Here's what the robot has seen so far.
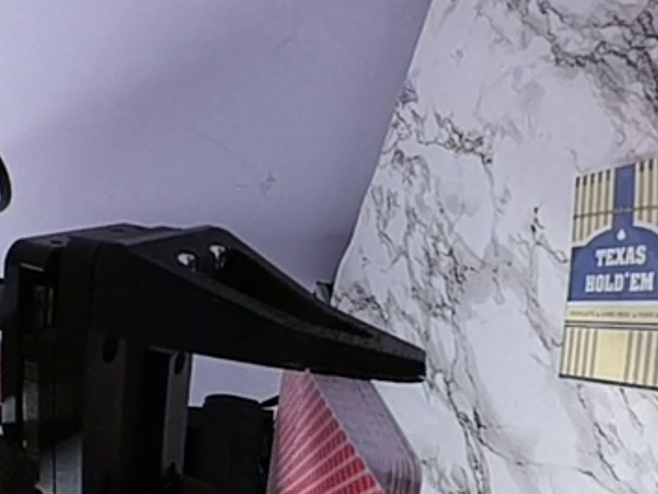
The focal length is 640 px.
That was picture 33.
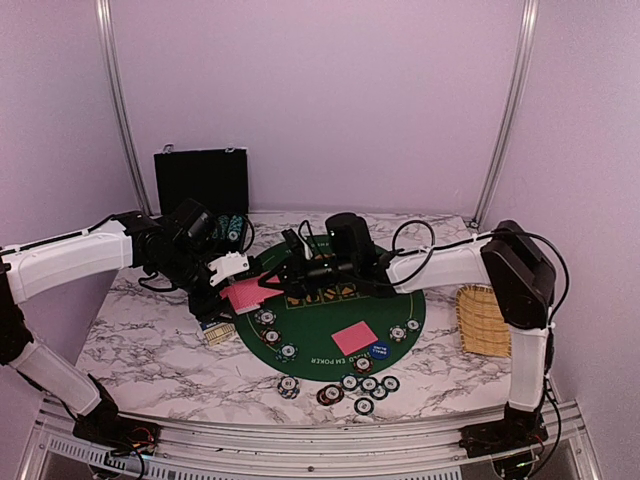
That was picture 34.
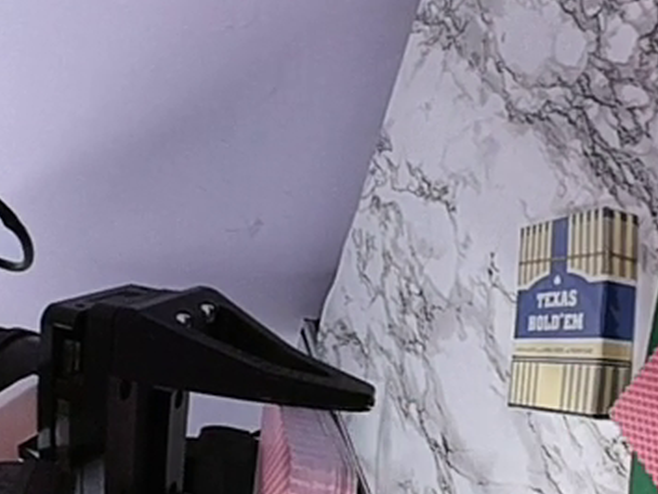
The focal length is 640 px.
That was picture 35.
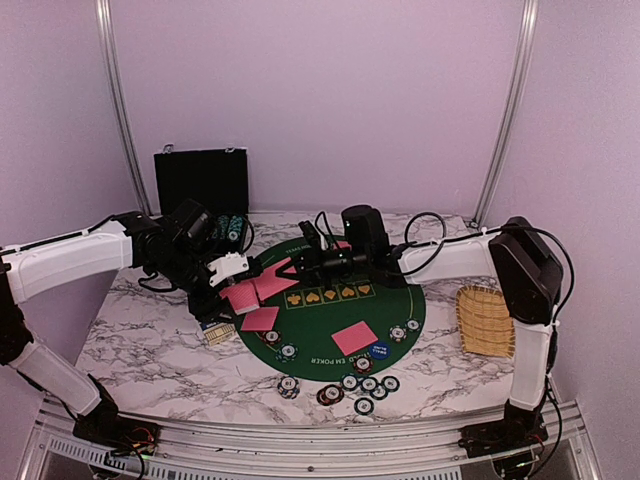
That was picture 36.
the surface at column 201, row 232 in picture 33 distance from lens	178 millimetres
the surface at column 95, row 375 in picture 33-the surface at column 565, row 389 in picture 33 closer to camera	the surface at column 95, row 375 in picture 33
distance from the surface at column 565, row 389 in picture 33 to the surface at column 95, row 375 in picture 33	221 millimetres
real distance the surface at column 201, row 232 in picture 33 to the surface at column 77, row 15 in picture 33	417 millimetres
